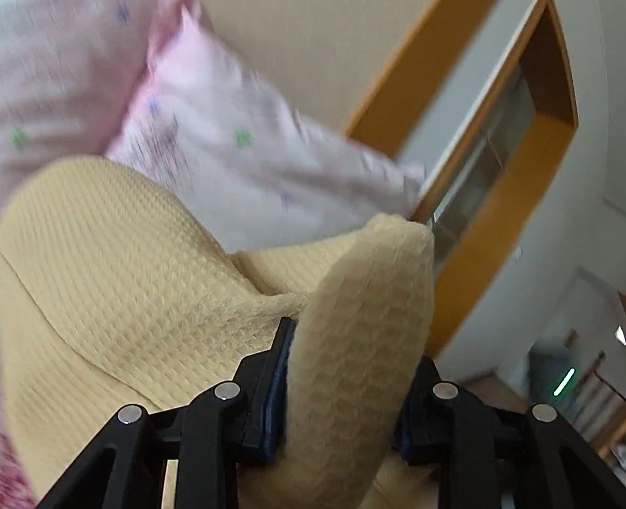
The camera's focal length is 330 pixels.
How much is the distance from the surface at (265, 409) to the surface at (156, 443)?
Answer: 3.0 centimetres
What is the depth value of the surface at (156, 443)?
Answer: 6.6 centimetres
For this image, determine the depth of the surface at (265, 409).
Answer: 7.6 centimetres
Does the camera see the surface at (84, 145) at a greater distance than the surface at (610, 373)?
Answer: no
